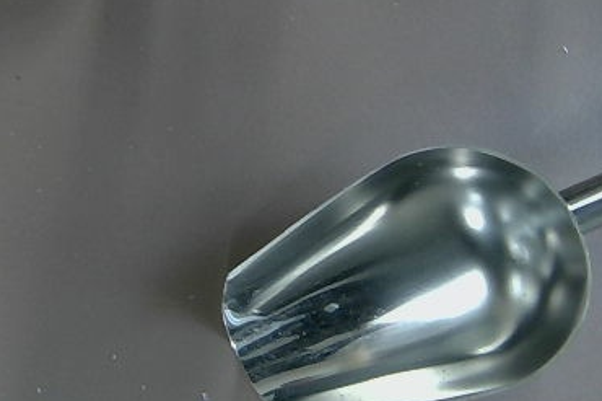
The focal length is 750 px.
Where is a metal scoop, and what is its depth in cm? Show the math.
Pixel: (404, 286)
Opposite edges: (448, 148), (507, 385)
Size in the image = sqrt((507 - 448)^2 + (385 - 148)^2) = 244 px
Real size ≈ 9.6 cm
Depth = focal length * real size / size in the image = 750 * 9.6 / 244 = 29.5 cm
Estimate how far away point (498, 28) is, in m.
0.35
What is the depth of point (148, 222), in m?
0.35
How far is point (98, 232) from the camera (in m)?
0.35
